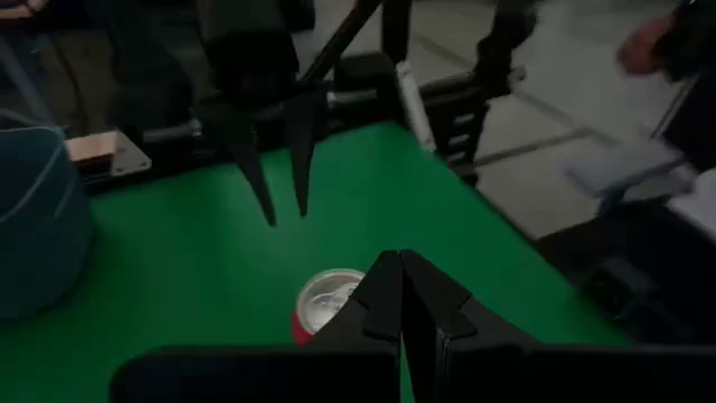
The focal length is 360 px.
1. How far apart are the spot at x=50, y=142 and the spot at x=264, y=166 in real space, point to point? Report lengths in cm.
Looks like 25.3 centimetres.
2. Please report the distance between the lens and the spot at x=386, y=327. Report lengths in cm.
The depth is 6.2 centimetres.
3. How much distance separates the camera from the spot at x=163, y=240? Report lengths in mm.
Looks like 438 millimetres.
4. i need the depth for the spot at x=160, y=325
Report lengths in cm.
35.1 centimetres or so.
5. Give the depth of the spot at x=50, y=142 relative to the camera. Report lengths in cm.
Looks like 39.2 centimetres.
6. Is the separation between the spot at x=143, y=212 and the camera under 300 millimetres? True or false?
False
